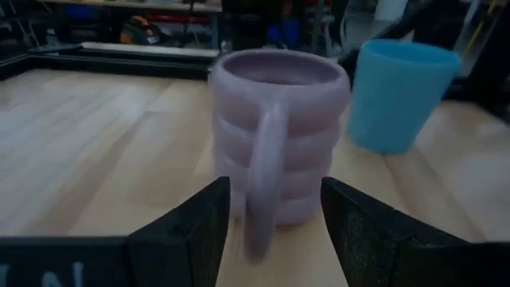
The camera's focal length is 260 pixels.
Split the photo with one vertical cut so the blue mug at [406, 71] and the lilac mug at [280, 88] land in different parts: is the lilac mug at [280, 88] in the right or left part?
left
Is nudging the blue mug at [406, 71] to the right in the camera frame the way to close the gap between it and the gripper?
no
